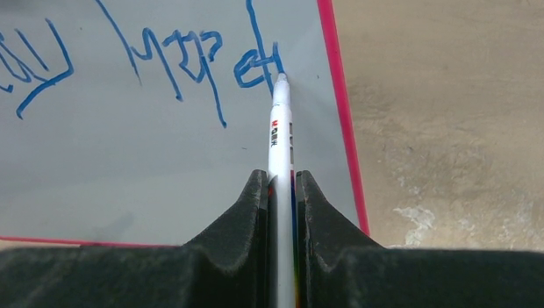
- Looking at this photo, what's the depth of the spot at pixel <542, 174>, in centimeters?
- Approx. 30.1 centimeters
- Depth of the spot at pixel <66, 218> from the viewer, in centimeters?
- Approx. 34.3 centimeters
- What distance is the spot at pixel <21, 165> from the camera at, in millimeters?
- Approx. 303 millimeters
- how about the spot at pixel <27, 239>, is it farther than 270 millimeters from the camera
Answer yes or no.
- Yes
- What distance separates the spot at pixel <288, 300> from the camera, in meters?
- Approx. 0.096 meters
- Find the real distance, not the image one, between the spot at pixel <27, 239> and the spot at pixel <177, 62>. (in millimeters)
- Approx. 303 millimeters
